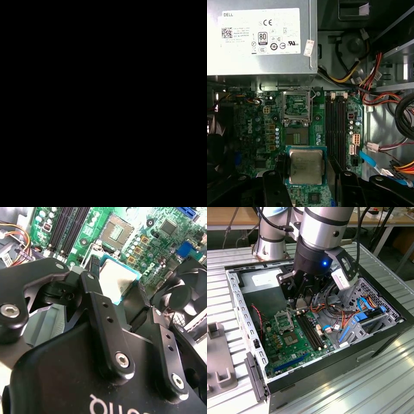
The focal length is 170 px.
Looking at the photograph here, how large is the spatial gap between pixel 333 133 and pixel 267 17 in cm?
21.3

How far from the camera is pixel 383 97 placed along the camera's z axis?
0.281m

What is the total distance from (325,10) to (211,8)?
0.468 feet

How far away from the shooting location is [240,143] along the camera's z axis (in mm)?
300

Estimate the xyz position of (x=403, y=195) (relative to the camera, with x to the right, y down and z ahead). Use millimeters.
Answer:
(47, 47, 88)

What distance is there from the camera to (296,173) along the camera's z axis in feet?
0.504

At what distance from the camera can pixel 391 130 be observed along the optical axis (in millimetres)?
331

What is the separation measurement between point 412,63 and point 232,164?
0.342 meters

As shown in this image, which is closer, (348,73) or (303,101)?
(348,73)

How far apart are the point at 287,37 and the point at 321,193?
0.901 ft

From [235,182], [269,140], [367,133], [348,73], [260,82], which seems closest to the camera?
[235,182]

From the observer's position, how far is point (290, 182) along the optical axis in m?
0.154

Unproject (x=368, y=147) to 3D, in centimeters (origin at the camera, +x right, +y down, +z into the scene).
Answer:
(10.5, 7.9, 31.3)

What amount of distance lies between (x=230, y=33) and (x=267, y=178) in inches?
5.34

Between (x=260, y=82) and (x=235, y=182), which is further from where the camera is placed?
(x=260, y=82)

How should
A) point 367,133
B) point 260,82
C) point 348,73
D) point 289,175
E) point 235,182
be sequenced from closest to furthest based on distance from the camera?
point 235,182 → point 289,175 → point 260,82 → point 348,73 → point 367,133

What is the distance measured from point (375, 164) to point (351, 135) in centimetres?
6.6

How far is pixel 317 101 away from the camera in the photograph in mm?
305

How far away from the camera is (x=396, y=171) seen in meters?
0.295

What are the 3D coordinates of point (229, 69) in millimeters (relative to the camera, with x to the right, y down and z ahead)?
(-78, -32, 159)

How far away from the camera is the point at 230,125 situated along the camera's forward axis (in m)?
0.244

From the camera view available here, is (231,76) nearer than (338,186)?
No

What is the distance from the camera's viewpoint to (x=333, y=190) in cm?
12.3
